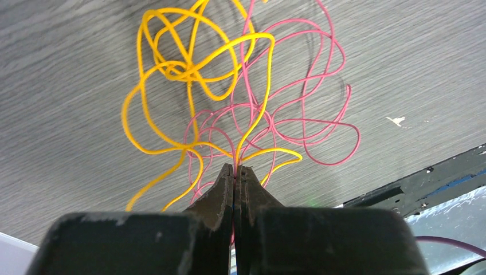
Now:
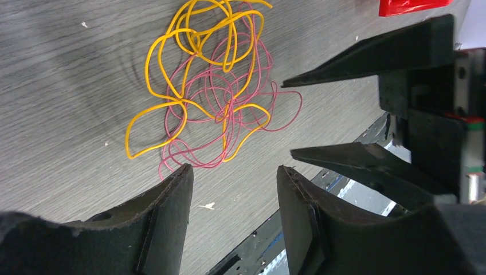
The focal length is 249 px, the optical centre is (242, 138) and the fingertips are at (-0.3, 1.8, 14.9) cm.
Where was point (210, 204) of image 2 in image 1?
[399, 119]
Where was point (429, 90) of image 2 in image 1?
out of view
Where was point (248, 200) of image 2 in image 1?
[443, 126]
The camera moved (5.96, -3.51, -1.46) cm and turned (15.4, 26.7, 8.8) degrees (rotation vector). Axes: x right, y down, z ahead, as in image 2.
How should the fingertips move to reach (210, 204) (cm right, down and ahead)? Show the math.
In image 1: (399, 119)
Lens distortion: small
With the camera's turn undone = (399, 119) rotated by (-15.4, -26.7, -8.8) degrees = (267, 173)
Disparity in x = 267 - 210 = 57 px
Pixels from centre = 267 - 242 = 25 px
Depth = (focal length × move right - pixels from centre × move ahead) / disparity = (249 × 5.96 - 25 × (-1.46)) / 57 = (1484.04 - (-36.5)) / 57 = 1520.54 / 57 = 26.7 cm
Right of the camera = (x - centre x) × depth / focal length = (210 - 242) × 26.7 / 249 = -3.4 cm
Down from the camera = (y - centre y) × depth / focal length = (204 - 138) × 26.7 / 249 = 7.1 cm
Offset = (right, down, depth) - fingertips = (-3.4, 7.1, 26.7) - (-0.3, 1.8, 14.9) = (-3.1, 5.3, 11.8) cm
If I closed now, would that point be between the fingertips? no
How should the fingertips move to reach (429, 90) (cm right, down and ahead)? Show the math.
In image 1: out of view, so can't triangulate
Depth by eye ≈ 15.9 cm
Right of the camera ≈ 12.1 cm
Down from the camera ≈ -3.1 cm
Offset = (right, down, depth) - fingertips = (12.1, -3.1, 15.9) - (-0.3, 1.8, 14.9) = (12.4, -4.9, 1.0) cm
If I closed now, would that point be between the fingertips? no
